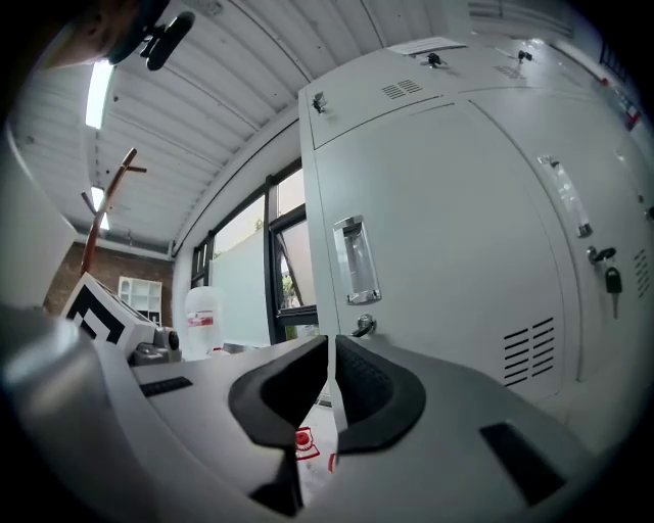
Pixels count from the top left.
The range from the camera to the surface at column 360, row 187 is 19.5 centimetres.
Measured from the camera, the surface at column 424, row 297 is 13.7 centimetres away.
The surface at column 424, row 297 lies at a distance from the surface at column 316, row 221 of about 17.1 centimetres.
Checking the surface at column 249, row 178 against the surface at column 316, row 221, the farther from the camera turns out to be the surface at column 249, row 178.
The surface at column 416, row 274 is at a depth of 14.5 centimetres.
From the surface at column 249, row 178 to the surface at column 293, row 241 it is 103.6 centimetres.
